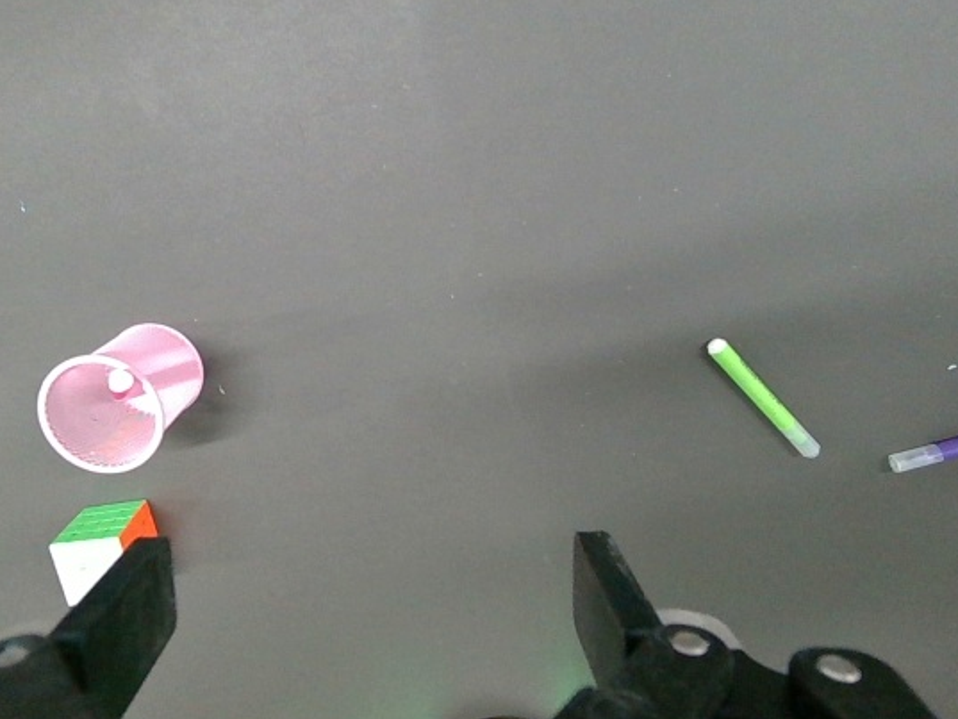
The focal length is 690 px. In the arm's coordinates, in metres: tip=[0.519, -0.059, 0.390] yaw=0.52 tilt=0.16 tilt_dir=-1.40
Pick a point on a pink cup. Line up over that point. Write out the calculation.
Pink cup: at (111, 400)
Spot straight below the gripper: (433, 280)
Error right in the image ≈ -0.254 m
Error up in the image ≈ -0.087 m
Image right, in the arm's axes = (cos(yaw), sin(yaw)) = (cos(0.52), sin(0.52)) = (0.868, 0.497)
Image up, in the arm's axes = (-sin(yaw), cos(yaw)) = (-0.497, 0.868)
Move = error right × image right + error up × image up = -0.254 × (0.868, 0.497) + (-0.087) × (-0.497, 0.868) = (-0.177, -0.202) m
Goal = tip + move = (0.519, -0.059) + (-0.177, -0.202) = (0.342, -0.261) m
Distance to move = √((-0.177)² + (-0.202)²) = 0.269 m
Lined up already (within 0.02 m)? 0.269 ≥ 0.02, so no
